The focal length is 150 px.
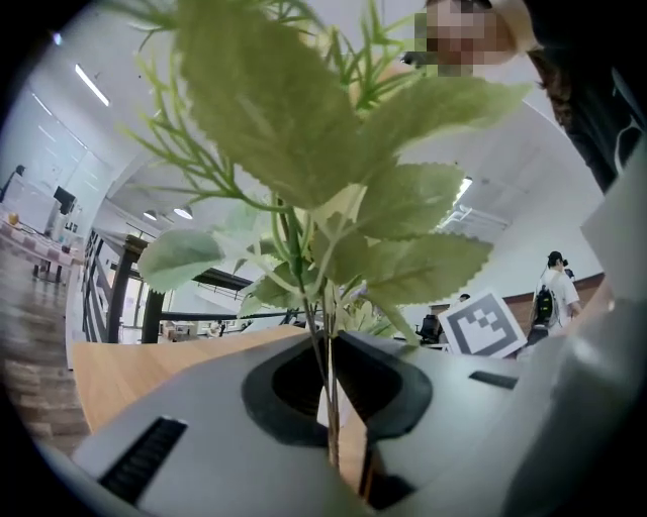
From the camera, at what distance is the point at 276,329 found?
86.4cm
